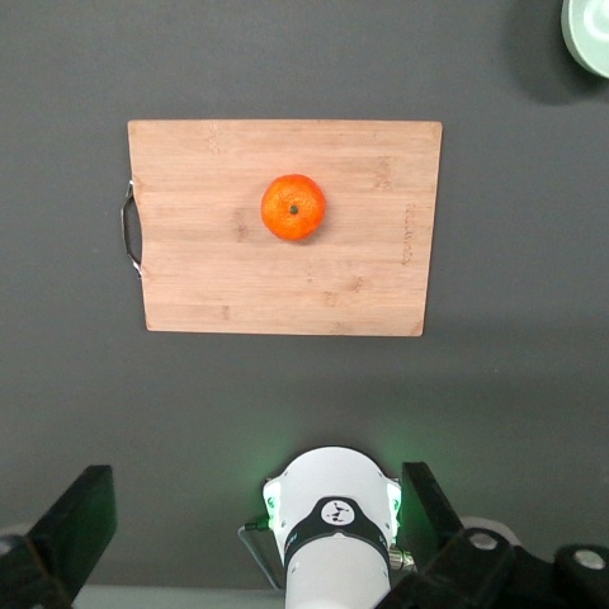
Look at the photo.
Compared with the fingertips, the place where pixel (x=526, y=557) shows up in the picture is lower.
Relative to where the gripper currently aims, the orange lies 1.3 cm to the right and 13.9 cm up.
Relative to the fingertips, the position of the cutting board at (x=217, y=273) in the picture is higher.
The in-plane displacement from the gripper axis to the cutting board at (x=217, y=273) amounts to 7.4 cm to the left and 6.8 cm up.
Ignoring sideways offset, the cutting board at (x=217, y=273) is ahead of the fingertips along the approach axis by 41.0 cm.
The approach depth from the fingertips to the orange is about 33.2 cm.
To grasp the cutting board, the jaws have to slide left.
